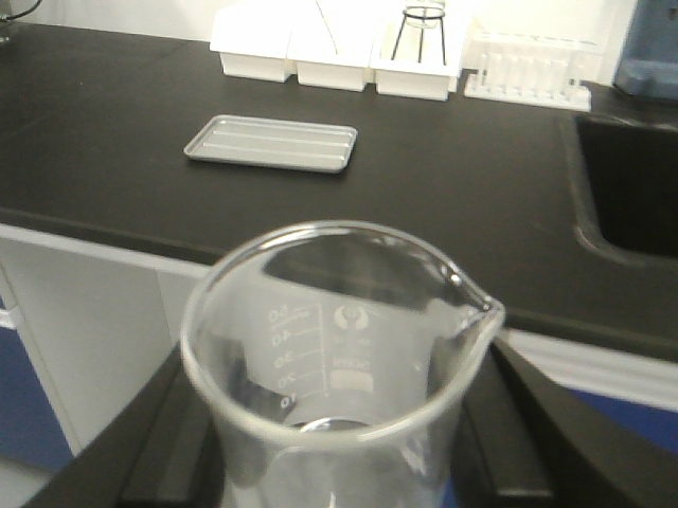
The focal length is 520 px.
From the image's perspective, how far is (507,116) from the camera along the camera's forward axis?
2.980ft

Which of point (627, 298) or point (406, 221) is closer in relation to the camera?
point (627, 298)

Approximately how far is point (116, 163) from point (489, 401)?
2.425ft

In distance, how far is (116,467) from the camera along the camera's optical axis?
0.076 meters

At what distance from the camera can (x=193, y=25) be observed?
124.7 centimetres

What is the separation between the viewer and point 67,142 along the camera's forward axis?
31.19 inches

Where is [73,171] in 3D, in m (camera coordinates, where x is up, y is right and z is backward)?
(0.087, -0.361, -0.719)

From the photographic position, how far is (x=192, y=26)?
1250 mm

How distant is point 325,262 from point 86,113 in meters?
0.895

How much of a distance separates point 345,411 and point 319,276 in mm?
37

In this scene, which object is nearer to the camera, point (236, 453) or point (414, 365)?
point (236, 453)

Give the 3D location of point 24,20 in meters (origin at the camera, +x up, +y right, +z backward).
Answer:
(0.562, -0.817, -1.371)

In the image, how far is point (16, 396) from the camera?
0.925 metres

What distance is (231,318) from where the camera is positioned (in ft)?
0.376

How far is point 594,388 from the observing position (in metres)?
0.542

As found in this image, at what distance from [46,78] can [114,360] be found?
1.873ft

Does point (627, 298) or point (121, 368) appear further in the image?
point (121, 368)

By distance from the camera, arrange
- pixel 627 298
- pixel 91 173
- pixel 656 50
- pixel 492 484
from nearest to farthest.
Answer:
pixel 492 484 < pixel 627 298 < pixel 91 173 < pixel 656 50

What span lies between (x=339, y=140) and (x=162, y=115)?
30.9 centimetres

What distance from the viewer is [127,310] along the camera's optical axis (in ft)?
3.524

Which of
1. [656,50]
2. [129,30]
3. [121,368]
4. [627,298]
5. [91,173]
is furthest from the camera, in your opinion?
[129,30]

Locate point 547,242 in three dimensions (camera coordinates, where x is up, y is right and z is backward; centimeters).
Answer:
(-0.8, 23.7, -59.8)

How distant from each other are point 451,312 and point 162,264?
1.767 feet
